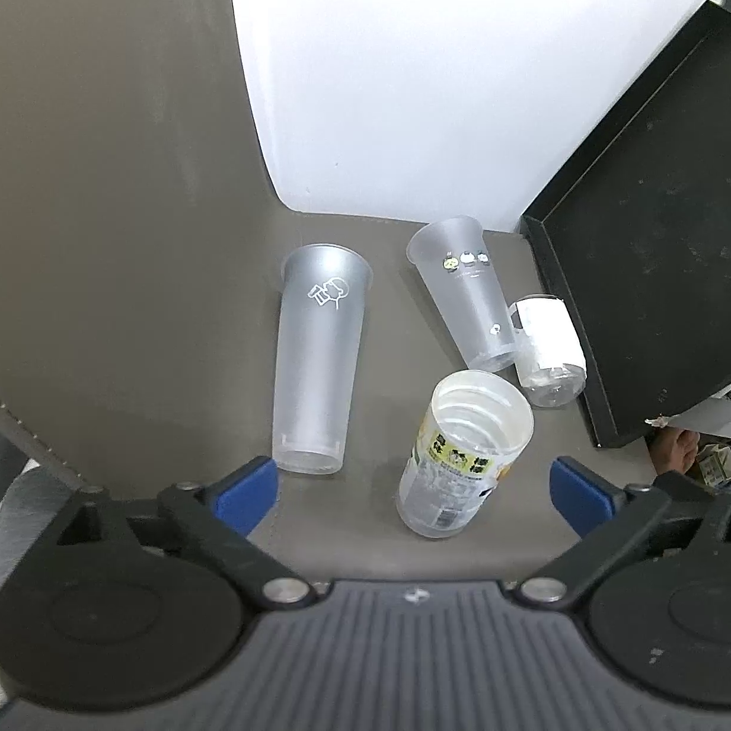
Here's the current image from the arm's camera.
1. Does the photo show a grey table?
yes
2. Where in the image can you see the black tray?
(715, 226)
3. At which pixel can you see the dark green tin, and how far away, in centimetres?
The camera can't see the dark green tin from here.
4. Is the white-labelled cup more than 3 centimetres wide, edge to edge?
yes
